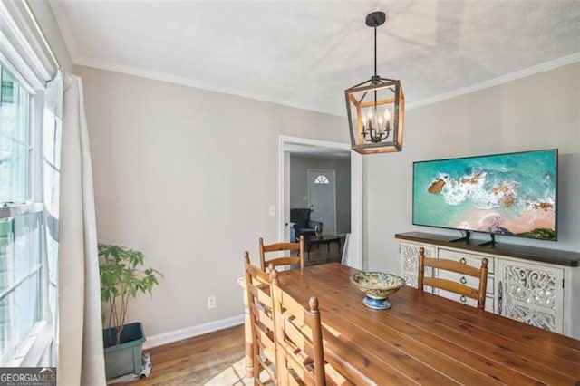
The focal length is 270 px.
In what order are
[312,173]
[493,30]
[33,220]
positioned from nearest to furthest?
1. [33,220]
2. [493,30]
3. [312,173]

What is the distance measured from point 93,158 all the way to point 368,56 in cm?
240

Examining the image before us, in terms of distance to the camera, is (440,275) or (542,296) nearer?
(542,296)

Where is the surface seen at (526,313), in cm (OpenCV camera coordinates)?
(184, 93, 213)

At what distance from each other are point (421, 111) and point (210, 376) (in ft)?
11.3

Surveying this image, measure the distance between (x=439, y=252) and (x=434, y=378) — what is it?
2083mm

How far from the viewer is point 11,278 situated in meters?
1.29

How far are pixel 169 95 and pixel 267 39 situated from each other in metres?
1.17

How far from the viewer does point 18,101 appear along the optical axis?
1.41 m

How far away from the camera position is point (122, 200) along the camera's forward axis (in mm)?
2375

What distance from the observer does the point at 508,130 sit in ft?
8.48

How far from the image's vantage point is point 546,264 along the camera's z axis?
2.04 metres

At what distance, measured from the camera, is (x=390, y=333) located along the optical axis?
1174mm

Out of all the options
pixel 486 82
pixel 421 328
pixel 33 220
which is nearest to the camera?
pixel 421 328

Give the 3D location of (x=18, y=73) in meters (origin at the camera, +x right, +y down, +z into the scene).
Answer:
(-1.36, -0.60, 1.37)

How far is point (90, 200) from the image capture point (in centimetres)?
187

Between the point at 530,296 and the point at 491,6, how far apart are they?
6.81 feet

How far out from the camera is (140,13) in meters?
1.70

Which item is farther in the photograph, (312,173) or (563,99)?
(312,173)

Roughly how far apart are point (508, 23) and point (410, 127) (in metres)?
1.70

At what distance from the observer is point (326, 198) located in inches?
330

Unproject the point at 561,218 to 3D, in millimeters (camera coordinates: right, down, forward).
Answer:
(2242, 213, 2264)

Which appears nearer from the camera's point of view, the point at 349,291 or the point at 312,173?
the point at 349,291
